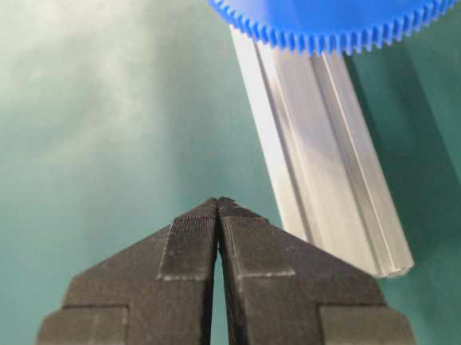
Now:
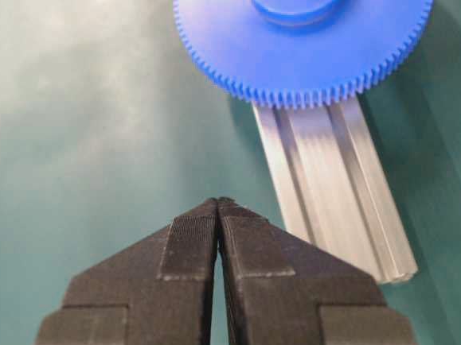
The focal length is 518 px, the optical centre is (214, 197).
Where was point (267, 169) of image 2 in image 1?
[263, 163]
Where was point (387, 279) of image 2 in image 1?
[383, 273]
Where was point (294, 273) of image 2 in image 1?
on the gripper
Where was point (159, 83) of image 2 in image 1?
[155, 75]
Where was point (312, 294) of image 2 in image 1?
on the gripper
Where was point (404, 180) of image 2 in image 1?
[401, 174]
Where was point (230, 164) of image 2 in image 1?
[226, 157]
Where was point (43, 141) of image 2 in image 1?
[37, 134]
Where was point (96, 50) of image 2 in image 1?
[91, 41]
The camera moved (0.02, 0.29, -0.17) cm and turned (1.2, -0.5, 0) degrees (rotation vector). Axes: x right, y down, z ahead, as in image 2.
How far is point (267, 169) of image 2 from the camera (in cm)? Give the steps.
Match in image 1: (263, 163)
Lens distortion: small
Corrected for the turn = (263, 163) rotated by (-1.2, 0.5, 0) degrees = (268, 174)
Shift in y = 174 − 169 = 5 px, too small to triangulate
Depth by eye ≈ 32.2 cm
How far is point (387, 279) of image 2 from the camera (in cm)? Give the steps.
Match in image 1: (383, 273)
Lens distortion: small
Corrected for the turn = (383, 273) rotated by (-1.2, 0.5, 0) degrees = (389, 284)
Shift in y = 284 − 279 = 5 px, too small to triangulate
Depth by eye ≈ 26.9 cm
